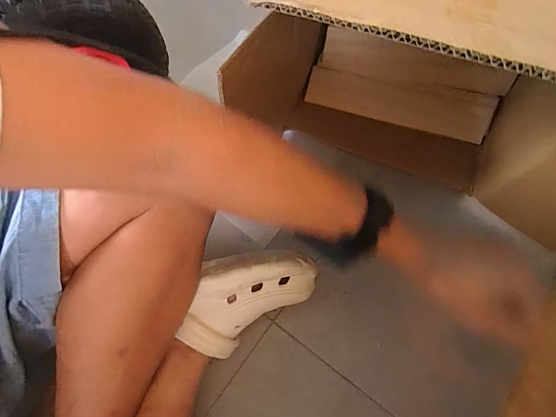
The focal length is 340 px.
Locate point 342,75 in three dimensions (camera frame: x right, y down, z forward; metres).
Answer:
(0.108, -0.225, 0.573)

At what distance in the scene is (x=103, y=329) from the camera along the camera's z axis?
31.0cm

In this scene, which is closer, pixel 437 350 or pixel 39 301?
pixel 39 301

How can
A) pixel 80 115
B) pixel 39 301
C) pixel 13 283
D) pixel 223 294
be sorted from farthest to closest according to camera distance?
pixel 223 294
pixel 39 301
pixel 13 283
pixel 80 115

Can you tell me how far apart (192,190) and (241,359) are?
30.7 cm

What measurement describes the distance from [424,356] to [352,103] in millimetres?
408

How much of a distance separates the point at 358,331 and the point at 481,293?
0.680 feet

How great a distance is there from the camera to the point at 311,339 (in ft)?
1.535

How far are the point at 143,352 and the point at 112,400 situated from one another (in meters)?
0.055

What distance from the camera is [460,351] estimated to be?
0.438 metres

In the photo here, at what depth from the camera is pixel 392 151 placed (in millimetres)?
557

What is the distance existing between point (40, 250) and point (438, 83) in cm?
58.2

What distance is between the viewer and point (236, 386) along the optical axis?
0.444 metres

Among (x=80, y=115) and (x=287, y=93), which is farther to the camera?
(x=287, y=93)

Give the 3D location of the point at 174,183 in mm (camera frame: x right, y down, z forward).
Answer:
(-71, -17, 233)

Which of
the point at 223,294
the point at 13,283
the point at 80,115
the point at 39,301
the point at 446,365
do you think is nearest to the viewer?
the point at 80,115

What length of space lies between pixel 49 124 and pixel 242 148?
105 millimetres

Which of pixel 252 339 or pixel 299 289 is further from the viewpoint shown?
pixel 252 339

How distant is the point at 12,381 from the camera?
333 millimetres

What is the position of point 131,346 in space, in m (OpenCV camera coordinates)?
(-0.139, 0.131, 0.322)

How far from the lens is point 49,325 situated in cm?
33.6

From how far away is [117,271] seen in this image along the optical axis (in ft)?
1.005

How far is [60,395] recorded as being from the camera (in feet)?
1.063
